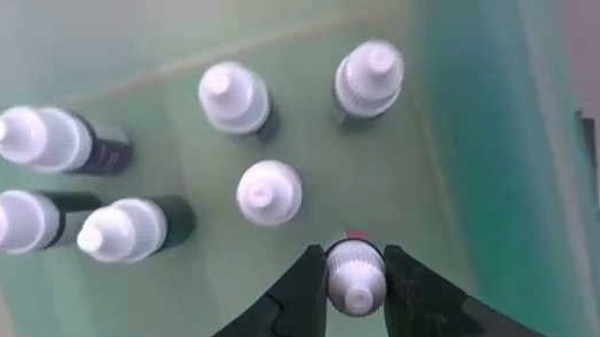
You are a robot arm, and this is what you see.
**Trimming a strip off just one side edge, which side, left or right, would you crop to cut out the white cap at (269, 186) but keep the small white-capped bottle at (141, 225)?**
right

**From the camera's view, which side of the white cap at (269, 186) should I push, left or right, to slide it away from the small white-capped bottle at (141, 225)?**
left

